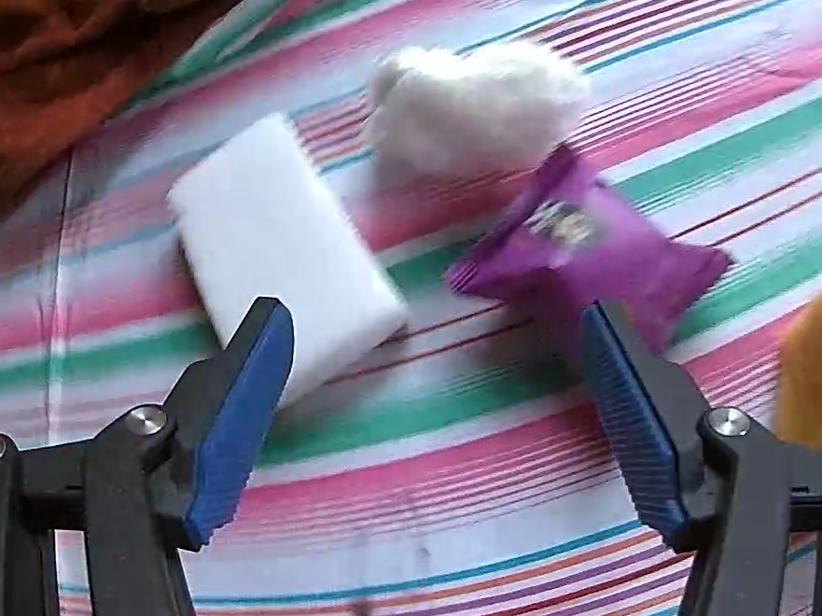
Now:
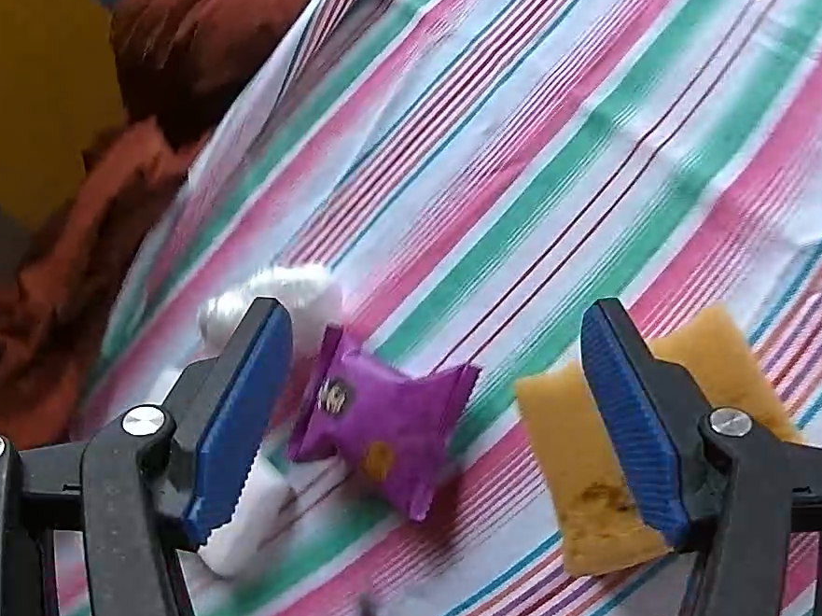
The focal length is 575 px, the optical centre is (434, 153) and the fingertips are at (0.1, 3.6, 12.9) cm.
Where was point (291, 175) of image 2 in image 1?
out of view
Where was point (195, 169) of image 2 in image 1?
out of view
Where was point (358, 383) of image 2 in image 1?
[608, 220]
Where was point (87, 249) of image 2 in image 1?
out of view
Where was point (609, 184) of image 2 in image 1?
out of view
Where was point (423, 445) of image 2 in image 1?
[648, 319]
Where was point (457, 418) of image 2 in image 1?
[690, 303]
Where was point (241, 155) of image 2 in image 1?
out of view
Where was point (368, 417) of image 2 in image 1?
[615, 264]
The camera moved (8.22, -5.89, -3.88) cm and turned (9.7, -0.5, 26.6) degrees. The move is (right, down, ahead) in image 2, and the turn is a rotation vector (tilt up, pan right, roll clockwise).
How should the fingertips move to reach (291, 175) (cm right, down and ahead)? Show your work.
Match in image 1: out of view, so can't triangulate
Depth: about 28.5 cm
Right of the camera: about -7.3 cm
Down from the camera: about 1.1 cm
From the fingertips = (right, down, depth) - fingertips = (-7.3, 1.1, 28.5) - (0.1, 3.6, 12.9) = (-7.4, -2.5, 15.6) cm
Would the fingertips close on that exact spot? no
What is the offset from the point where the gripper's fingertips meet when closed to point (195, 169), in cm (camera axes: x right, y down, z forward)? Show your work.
Match in image 1: out of view, so can't triangulate
Depth: about 31.5 cm
Right of the camera: about -14.0 cm
Down from the camera: about 0.9 cm
From the fingertips = (right, down, depth) - fingertips = (-14.0, 0.9, 31.5) - (0.1, 3.6, 12.9) = (-14.1, -2.7, 18.6) cm
Would the fingertips close on that exact spot? no
